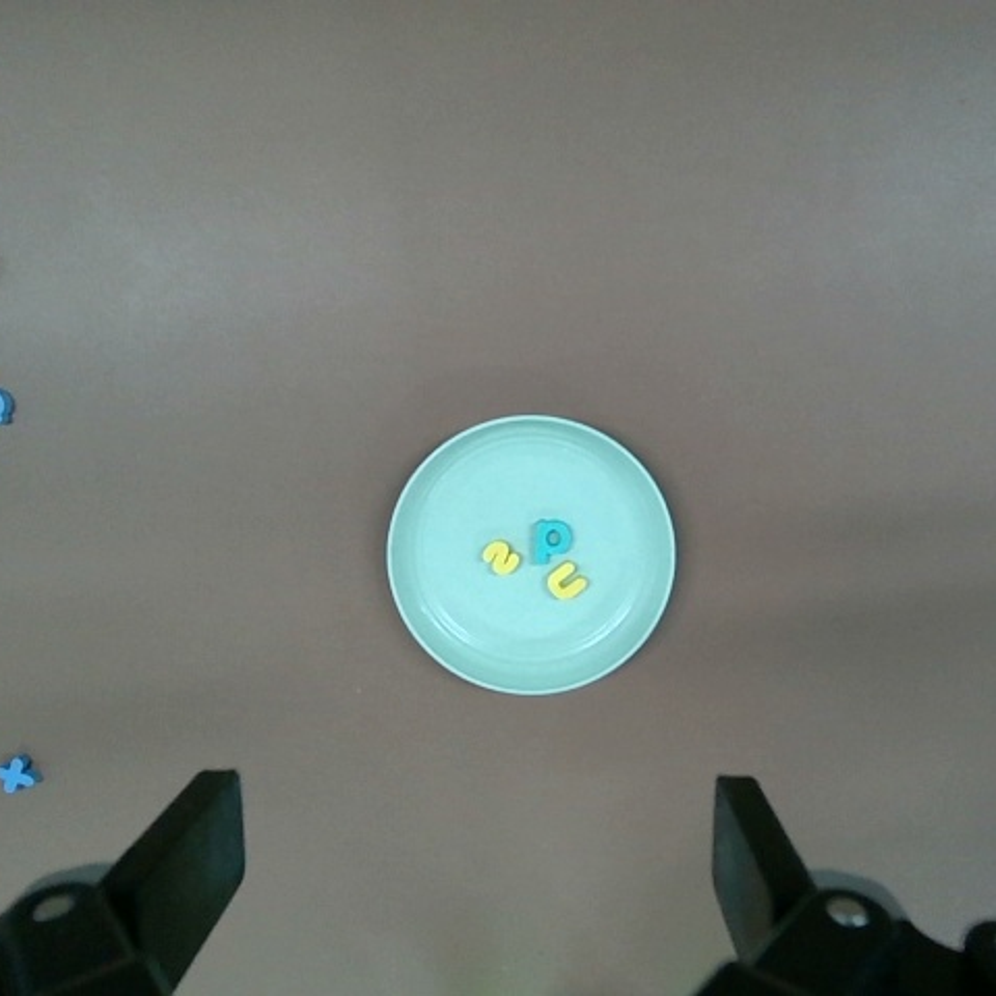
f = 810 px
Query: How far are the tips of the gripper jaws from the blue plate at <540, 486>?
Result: 41 centimetres
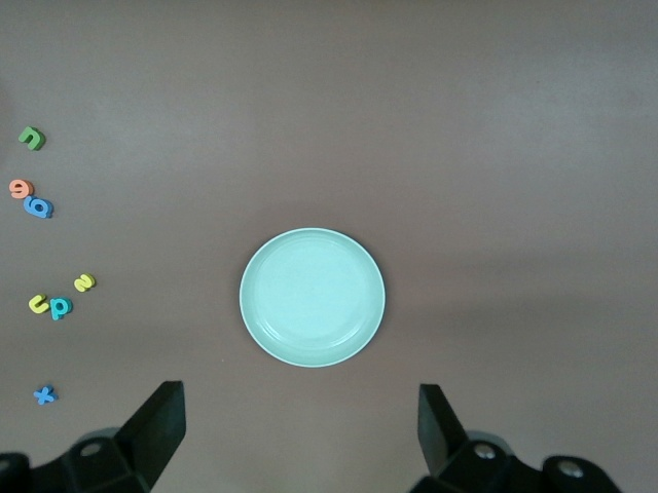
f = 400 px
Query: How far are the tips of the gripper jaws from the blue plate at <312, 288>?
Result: 40 centimetres
